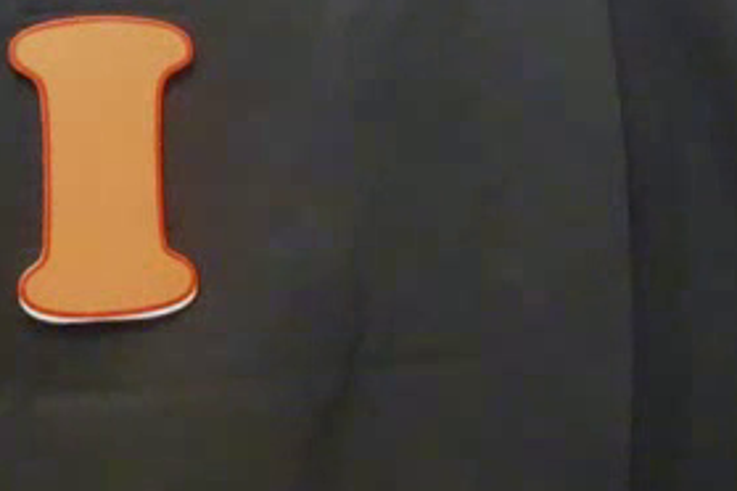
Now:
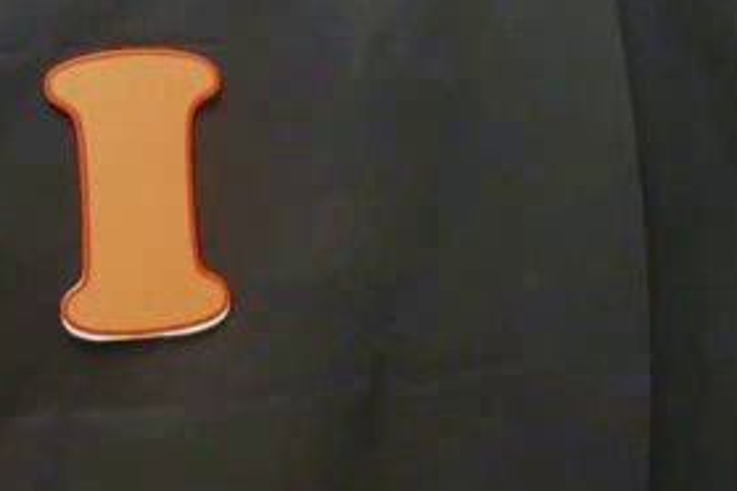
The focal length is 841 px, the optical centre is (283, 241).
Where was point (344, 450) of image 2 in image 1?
[314, 442]
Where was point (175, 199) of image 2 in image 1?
[143, 173]
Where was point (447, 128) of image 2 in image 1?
[427, 108]
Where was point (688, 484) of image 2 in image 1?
[667, 482]
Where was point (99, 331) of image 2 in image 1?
[58, 312]
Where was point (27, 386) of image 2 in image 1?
out of view
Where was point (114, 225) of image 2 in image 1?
[78, 200]
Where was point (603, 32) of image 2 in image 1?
[588, 17]
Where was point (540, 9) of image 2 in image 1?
out of view
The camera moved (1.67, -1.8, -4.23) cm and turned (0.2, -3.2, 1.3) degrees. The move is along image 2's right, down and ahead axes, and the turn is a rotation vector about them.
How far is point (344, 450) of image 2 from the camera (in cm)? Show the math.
Match in image 1: (314, 442)
Lens distortion: too large to triangulate
Estimated depth ≈ 85.7 cm
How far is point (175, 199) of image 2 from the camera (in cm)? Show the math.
Match in image 1: (143, 173)
Lens distortion: too large to triangulate
Estimated depth ≈ 81.4 cm
